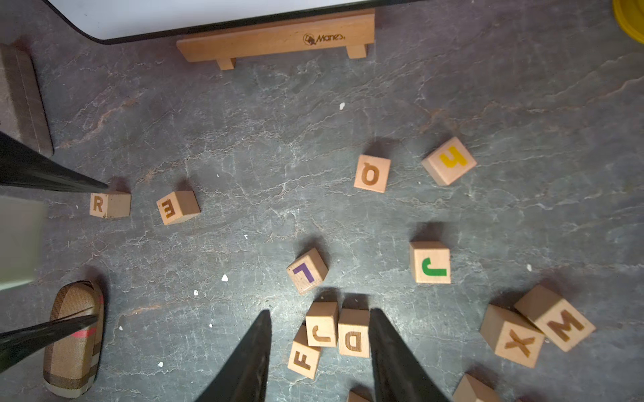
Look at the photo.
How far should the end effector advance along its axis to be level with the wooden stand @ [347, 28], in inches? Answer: Along the tool axis, the wooden stand @ [347, 28] sits beyond the tool tip by 6.5 in.
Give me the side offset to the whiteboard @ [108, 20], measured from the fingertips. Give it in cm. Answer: With respect to the gripper tips, the lateral displacement of the whiteboard @ [108, 20] is 21.6 cm to the left.
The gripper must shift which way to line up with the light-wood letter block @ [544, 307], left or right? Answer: Aligning the TCP with the light-wood letter block @ [544, 307] requires a shift to the right.
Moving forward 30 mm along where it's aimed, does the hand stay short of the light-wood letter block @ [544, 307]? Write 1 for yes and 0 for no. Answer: 1
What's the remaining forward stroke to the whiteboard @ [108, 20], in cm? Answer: The approach depth from the fingertips to the whiteboard @ [108, 20] is about 21.5 cm.
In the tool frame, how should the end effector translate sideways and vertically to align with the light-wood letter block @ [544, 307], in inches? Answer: To line the gripper up with the light-wood letter block @ [544, 307] in its own frame, it should move 7.4 in to the right and 2.9 in down.
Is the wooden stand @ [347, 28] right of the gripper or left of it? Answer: To reach the wooden stand @ [347, 28], the hand has to go right.
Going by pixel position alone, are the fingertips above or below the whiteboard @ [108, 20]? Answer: The fingertips appear below the whiteboard @ [108, 20] in the picture.
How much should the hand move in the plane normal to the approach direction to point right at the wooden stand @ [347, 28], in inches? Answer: To center the wooden stand @ [347, 28] on the tool axis, the gripper moves 0.9 in to the right and 4.8 in up.
